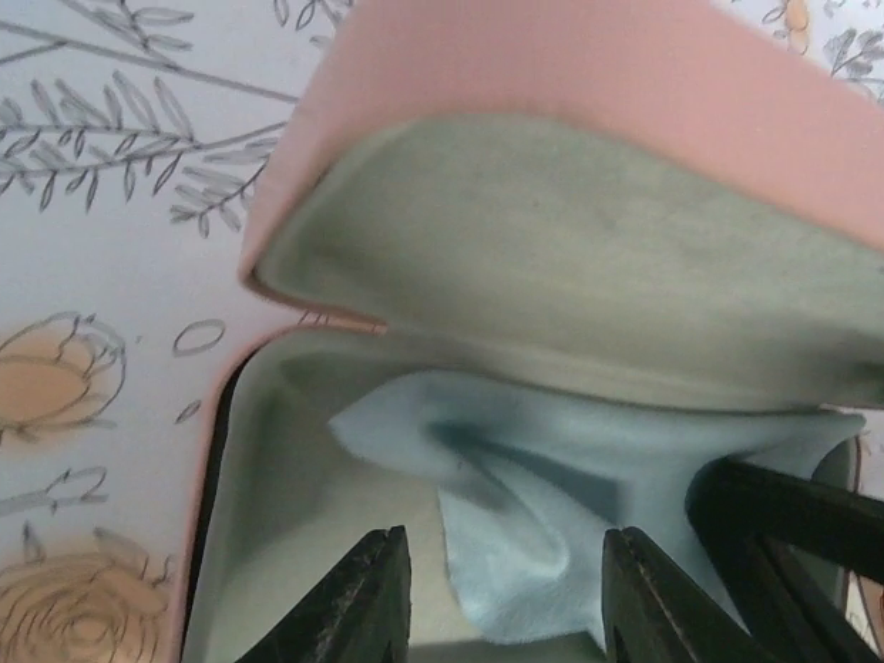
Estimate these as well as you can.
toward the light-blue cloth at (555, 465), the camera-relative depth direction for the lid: farther
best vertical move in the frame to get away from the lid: down
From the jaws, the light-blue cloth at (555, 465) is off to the right as seen in the photo.
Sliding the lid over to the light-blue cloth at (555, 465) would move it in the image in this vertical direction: down.
